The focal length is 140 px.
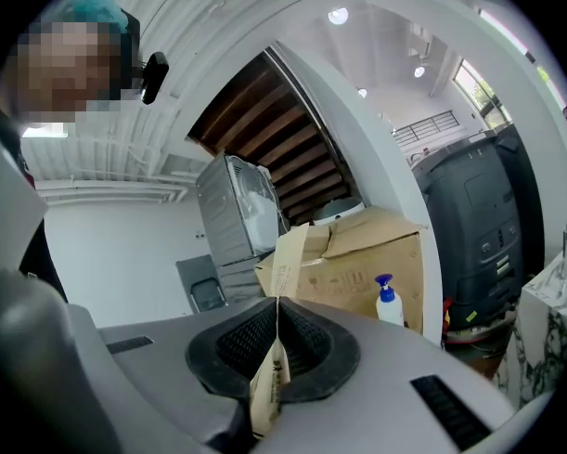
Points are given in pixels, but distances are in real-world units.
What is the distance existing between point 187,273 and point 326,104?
2.614 metres

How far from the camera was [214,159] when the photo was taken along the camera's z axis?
3.245 ft

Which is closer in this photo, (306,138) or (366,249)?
(366,249)

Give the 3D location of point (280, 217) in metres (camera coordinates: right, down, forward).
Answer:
(-0.024, -0.079, 1.187)

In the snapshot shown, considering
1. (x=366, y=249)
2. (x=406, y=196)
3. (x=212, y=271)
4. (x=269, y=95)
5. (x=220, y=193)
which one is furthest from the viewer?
(x=212, y=271)

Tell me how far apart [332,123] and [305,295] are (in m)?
1.538

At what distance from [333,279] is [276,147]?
1.762 m

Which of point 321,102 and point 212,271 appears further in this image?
point 212,271

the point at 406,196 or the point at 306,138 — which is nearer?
the point at 406,196

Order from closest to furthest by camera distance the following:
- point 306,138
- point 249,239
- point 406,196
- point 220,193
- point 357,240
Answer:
1. point 357,240
2. point 406,196
3. point 249,239
4. point 220,193
5. point 306,138

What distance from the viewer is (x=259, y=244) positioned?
913mm

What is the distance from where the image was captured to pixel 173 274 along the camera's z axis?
178.2cm

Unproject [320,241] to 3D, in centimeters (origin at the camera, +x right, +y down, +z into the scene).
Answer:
(21.7, 8.7, 80.3)

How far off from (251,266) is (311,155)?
5.053 ft

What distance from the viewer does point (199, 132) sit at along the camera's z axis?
54.46 inches

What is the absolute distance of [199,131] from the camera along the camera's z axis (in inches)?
54.03

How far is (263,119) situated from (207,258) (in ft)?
7.177

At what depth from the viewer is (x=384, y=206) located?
2.219 feet

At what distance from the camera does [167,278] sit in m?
1.683

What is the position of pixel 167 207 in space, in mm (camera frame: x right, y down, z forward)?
(-2010, -335, 2017)

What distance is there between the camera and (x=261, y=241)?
91.7 cm

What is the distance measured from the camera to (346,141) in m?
0.998

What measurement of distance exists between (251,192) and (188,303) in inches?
79.26
